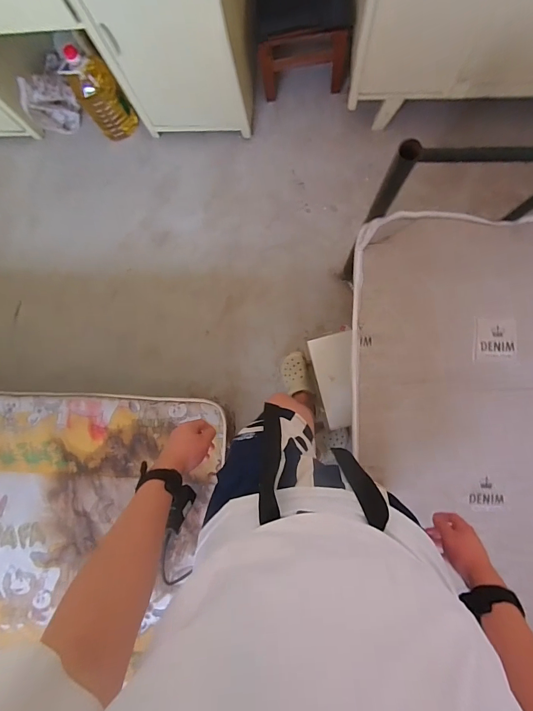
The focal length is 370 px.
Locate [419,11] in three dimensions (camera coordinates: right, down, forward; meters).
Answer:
(0.395, -0.886, 0.946)

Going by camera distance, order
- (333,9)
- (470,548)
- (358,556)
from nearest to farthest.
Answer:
(358,556)
(470,548)
(333,9)

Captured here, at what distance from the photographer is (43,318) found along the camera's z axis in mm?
1455

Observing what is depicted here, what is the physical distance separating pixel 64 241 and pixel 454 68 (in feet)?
4.814

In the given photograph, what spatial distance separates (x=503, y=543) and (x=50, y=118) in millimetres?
1976

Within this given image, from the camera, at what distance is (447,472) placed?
80.8 cm

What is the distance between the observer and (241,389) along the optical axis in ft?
4.336

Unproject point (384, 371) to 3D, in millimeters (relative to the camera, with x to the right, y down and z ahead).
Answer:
(266, 35, 829)

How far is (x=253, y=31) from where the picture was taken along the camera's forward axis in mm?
1228

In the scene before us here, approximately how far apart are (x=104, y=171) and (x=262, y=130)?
2.158 feet

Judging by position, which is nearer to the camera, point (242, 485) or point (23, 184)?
point (242, 485)

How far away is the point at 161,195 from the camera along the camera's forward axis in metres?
1.452

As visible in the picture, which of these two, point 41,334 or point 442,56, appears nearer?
point 442,56

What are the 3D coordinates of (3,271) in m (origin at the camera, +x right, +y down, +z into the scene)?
(-1.044, -0.333, 1.454)

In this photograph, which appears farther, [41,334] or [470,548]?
[41,334]

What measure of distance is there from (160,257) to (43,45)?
924 mm

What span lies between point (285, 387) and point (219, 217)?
2.155 feet

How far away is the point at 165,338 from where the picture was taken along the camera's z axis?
1408mm

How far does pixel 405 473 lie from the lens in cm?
80.8

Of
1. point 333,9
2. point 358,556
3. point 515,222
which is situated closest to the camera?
point 358,556

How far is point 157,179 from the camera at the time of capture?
4.817 ft

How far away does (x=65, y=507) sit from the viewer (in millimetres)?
824

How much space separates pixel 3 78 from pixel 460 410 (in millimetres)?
1777
